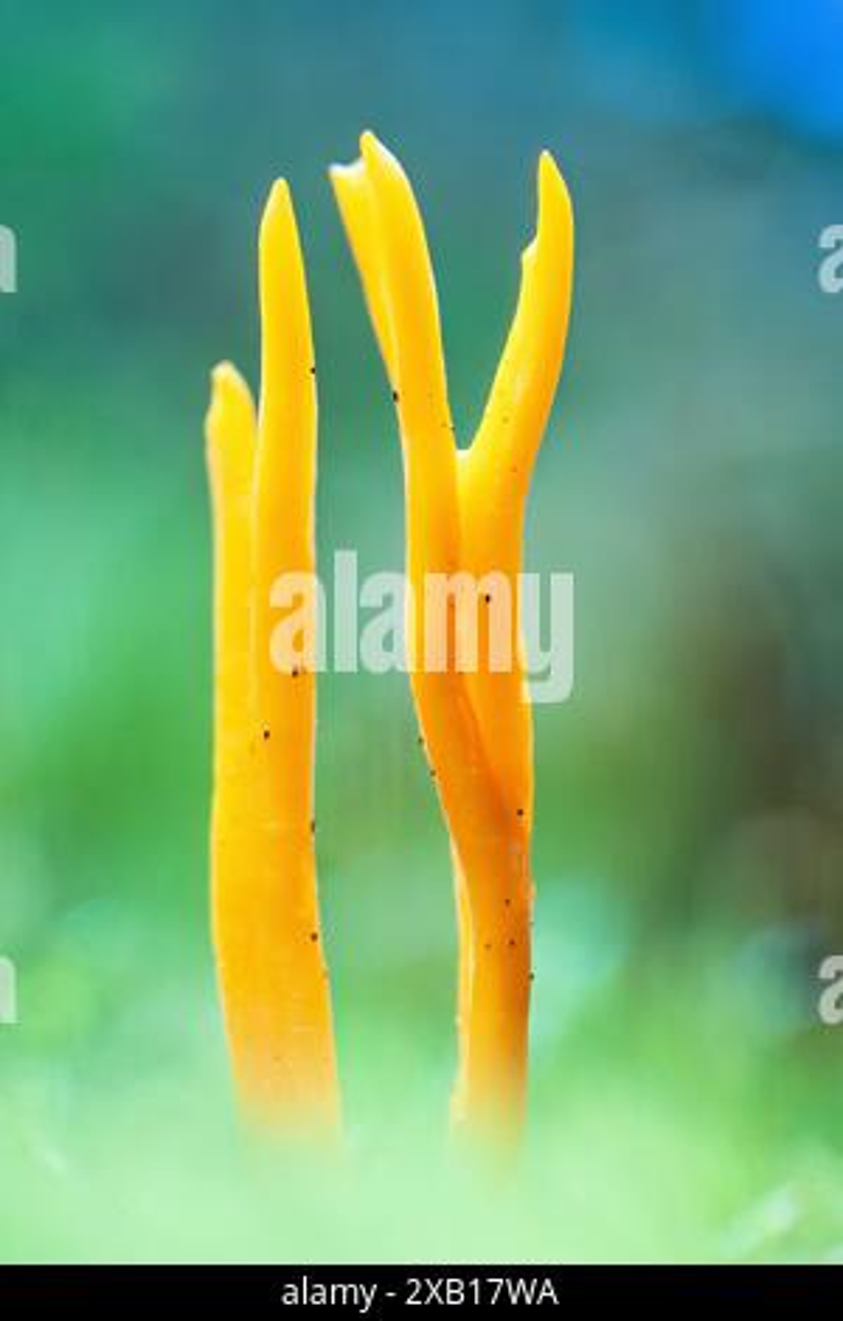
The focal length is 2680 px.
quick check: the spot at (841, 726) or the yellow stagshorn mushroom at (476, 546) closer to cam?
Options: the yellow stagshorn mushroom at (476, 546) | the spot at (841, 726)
the yellow stagshorn mushroom at (476, 546)

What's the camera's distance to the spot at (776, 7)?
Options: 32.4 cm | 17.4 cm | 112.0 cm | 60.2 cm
17.4 cm

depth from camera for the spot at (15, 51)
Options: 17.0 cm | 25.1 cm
17.0 cm

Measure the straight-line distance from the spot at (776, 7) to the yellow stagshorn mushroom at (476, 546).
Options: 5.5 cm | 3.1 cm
5.5 cm

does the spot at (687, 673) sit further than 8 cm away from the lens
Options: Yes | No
Yes

